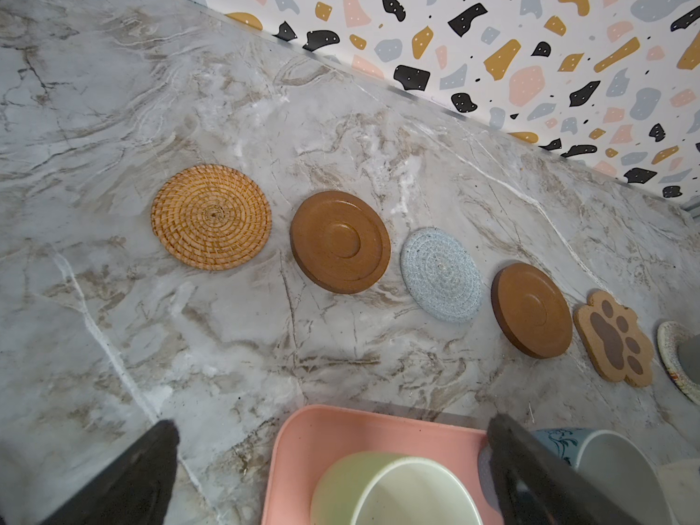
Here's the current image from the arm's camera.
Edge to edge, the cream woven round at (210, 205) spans 11 cm.
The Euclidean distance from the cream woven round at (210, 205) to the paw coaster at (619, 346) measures 52 cm.
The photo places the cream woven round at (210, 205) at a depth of 30 cm.
